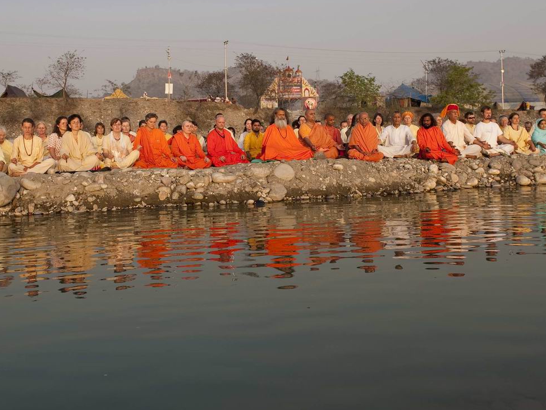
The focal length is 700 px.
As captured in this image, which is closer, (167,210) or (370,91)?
(167,210)

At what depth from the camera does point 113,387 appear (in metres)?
2.89

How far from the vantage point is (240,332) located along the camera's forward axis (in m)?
3.65

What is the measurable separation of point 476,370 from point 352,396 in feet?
1.96

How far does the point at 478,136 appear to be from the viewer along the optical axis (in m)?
16.1

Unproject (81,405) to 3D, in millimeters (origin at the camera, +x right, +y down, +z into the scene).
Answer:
(-743, 779, 2703)

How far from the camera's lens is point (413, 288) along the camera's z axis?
457 centimetres

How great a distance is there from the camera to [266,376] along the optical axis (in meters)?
3.00

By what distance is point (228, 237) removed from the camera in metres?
7.46

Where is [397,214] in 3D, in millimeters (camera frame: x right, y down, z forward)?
(1629, 126, 9373)

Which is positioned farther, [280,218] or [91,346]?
[280,218]

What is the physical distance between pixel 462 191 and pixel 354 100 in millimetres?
47020

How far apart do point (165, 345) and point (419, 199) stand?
9042 mm

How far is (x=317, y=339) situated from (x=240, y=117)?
45.9 m

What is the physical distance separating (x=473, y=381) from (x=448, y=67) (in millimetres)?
73949

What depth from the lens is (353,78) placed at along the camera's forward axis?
59959 mm

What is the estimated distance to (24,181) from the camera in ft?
37.5

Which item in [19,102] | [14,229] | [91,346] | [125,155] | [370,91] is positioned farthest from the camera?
[370,91]

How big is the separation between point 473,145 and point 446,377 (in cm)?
1319

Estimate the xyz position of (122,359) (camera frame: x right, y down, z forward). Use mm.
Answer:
(-701, 717, 3249)

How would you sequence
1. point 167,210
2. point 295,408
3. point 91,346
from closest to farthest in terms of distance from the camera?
1. point 295,408
2. point 91,346
3. point 167,210

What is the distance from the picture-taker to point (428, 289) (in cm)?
454

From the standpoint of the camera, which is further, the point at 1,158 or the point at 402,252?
the point at 1,158
